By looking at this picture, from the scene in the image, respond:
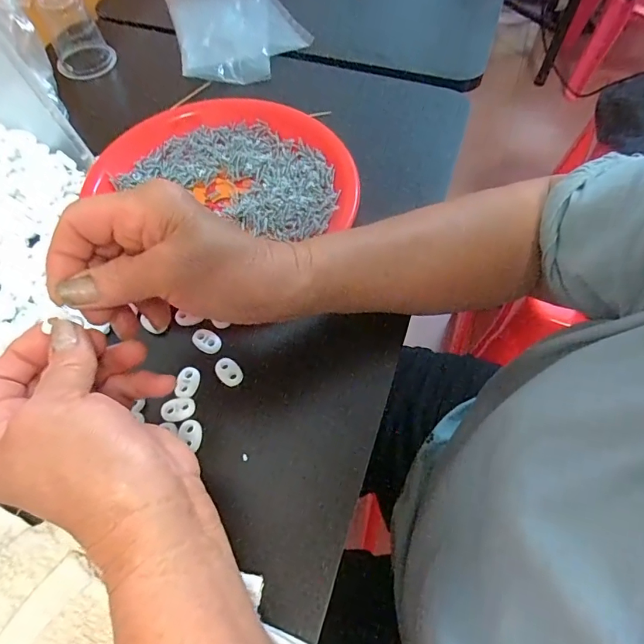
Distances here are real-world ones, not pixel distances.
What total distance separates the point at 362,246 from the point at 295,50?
35.4 cm

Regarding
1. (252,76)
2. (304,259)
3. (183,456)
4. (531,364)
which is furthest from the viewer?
(252,76)

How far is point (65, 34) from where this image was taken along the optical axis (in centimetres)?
45.7

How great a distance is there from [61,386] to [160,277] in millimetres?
65

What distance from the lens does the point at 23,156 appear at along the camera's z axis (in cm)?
37.5

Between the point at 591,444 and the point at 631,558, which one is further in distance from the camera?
the point at 591,444

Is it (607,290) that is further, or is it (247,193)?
(247,193)

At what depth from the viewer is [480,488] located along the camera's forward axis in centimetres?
28.1

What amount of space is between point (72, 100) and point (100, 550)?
1.714 ft

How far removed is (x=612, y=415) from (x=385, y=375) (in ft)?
0.841

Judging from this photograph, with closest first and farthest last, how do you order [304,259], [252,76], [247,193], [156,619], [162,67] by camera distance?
1. [156,619]
2. [304,259]
3. [247,193]
4. [252,76]
5. [162,67]

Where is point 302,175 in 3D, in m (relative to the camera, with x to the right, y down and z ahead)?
(-0.017, -0.132, 0.397)

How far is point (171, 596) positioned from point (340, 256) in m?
0.188

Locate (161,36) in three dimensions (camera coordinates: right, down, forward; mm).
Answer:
(-193, -344, 531)

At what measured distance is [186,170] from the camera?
404 millimetres

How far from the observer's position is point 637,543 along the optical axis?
182 millimetres

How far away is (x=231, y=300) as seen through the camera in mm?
229

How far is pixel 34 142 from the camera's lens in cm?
37.9

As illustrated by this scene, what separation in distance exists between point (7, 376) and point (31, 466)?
0.066m

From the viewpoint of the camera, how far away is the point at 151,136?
1.364 feet

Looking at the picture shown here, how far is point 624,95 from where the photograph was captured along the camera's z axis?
0.829 metres

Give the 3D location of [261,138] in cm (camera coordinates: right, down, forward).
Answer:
(-5.8, -17.7, 42.5)

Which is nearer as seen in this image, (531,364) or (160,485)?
(160,485)
